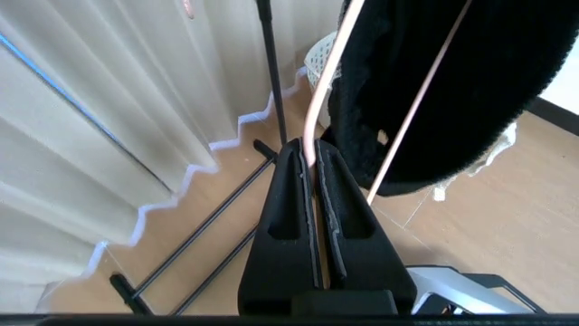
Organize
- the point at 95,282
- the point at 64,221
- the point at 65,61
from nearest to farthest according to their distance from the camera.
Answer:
the point at 65,61, the point at 64,221, the point at 95,282

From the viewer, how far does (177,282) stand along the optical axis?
108.3cm

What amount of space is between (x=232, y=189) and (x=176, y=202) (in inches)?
9.43

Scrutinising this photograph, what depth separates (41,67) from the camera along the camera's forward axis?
24.08 inches

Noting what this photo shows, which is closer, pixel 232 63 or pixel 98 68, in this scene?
pixel 98 68

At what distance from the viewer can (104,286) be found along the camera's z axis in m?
1.100

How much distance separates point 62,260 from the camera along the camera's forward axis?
38.24 inches

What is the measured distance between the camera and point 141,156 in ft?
3.159

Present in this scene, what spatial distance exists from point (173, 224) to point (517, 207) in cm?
136.6

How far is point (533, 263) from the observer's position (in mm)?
1022

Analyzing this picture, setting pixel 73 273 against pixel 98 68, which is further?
pixel 73 273

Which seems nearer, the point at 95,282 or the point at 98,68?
the point at 98,68

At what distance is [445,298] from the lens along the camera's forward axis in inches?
30.71

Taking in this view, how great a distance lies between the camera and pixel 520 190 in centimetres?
115.5

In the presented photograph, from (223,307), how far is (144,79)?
2.594ft

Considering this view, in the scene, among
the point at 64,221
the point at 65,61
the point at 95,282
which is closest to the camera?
the point at 65,61

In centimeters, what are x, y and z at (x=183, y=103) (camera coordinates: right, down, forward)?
(-34.6, -19.5, 96.7)

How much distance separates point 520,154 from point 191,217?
1409 millimetres

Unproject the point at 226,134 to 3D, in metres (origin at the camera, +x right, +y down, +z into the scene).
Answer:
(-0.259, -0.120, 1.244)

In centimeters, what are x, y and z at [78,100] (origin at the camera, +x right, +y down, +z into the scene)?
(-50.9, -15.0, 70.5)

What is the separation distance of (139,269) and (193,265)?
0.212m

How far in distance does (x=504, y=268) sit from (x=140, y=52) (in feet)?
4.425

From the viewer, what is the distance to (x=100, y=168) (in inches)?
34.50
